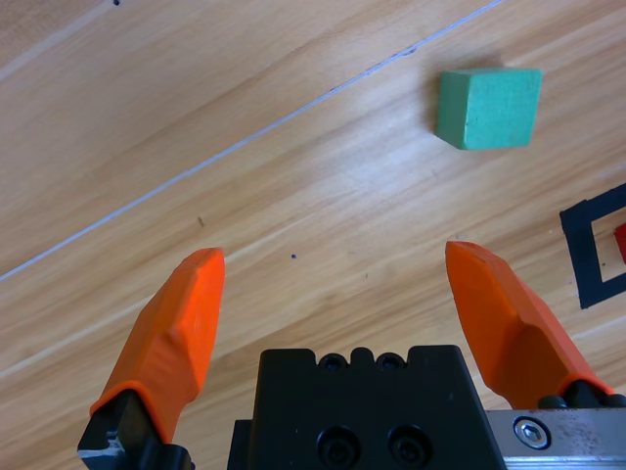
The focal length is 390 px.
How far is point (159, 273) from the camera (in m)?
0.284
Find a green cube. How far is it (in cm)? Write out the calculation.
Pixel: (487, 105)
Endpoints: (439, 108), (537, 108)
Apparent size = 537 - 439 = 98 px
Real size: about 5.3 cm
Depth = focal length * real size / apparent size = 390 * 5.3 / 98 = 21.1 cm
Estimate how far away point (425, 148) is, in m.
0.254
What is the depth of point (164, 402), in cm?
9.0
